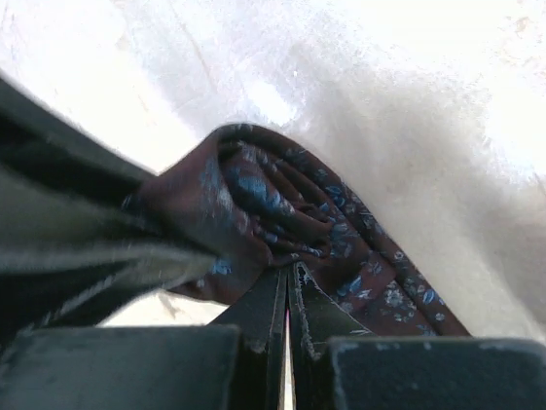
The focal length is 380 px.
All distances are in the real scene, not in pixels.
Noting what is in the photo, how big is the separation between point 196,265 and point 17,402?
3.83 inches

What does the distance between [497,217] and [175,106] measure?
161mm

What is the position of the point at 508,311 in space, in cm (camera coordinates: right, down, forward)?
(9.7, 4.4, 15.1)

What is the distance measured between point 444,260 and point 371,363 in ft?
0.472

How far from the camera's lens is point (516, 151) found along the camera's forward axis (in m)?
0.141

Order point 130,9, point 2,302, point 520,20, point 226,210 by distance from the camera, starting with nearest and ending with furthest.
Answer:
point 2,302 → point 226,210 → point 520,20 → point 130,9

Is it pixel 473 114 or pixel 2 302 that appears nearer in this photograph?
pixel 2 302

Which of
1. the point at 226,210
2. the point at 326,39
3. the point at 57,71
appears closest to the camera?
the point at 226,210

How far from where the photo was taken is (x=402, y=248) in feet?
0.543

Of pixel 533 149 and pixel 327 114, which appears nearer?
pixel 533 149

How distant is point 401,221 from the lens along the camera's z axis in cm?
16.4

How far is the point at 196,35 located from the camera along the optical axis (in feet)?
0.627

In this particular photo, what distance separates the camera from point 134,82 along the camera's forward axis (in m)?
0.212

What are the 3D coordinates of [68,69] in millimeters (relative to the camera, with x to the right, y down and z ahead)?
(-120, -79, 231)

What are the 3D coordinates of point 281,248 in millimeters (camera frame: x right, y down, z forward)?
(3, 15, 129)

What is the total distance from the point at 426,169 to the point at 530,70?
0.050 meters

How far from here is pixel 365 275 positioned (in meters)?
0.153

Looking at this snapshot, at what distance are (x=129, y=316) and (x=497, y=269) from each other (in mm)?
212

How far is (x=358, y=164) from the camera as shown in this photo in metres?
0.168

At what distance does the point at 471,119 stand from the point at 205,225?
0.111 meters

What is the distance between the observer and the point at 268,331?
7.6 centimetres

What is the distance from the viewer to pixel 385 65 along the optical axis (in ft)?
0.513

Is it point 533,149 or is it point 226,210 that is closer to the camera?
point 226,210
